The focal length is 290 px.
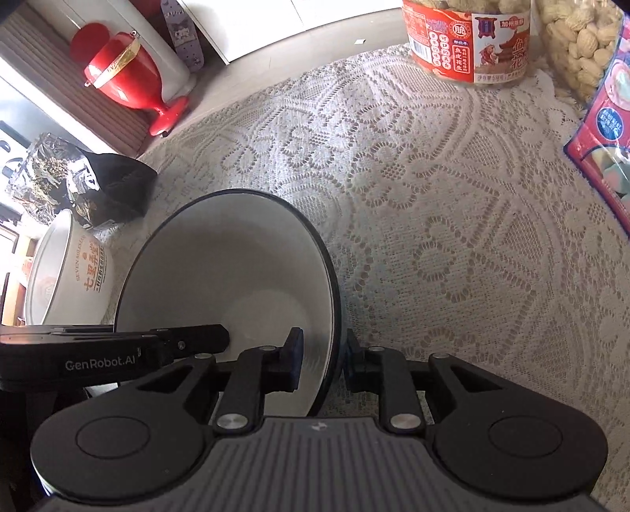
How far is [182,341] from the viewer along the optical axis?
132 mm

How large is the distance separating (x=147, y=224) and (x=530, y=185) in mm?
358

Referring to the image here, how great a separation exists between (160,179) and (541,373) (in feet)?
1.313

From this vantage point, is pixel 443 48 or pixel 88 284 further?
pixel 88 284

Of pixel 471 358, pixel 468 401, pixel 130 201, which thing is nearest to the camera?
pixel 468 401

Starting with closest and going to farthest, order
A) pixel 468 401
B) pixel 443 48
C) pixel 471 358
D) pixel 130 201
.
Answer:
1. pixel 468 401
2. pixel 471 358
3. pixel 443 48
4. pixel 130 201

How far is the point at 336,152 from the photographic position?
0.223 metres

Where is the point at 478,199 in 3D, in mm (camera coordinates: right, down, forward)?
(105, -44, 171)

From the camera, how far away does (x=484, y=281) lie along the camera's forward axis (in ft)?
0.508

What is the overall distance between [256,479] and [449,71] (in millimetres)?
288

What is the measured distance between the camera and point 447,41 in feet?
0.551

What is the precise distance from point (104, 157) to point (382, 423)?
331mm

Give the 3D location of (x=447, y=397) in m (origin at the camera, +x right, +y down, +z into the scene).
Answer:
(0.033, 0.034, 0.065)

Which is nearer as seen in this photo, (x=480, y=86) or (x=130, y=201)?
(x=480, y=86)

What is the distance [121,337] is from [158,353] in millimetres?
19

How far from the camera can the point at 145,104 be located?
102.4 centimetres

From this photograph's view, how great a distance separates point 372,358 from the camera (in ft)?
0.311

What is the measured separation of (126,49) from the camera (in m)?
0.738

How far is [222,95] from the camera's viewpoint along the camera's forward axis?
1113 mm

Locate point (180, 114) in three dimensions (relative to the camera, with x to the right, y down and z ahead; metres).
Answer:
(-0.652, -0.709, 1.140)

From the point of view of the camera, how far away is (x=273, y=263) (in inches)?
5.97

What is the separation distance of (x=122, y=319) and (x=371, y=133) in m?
0.219

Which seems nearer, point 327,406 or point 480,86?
point 327,406
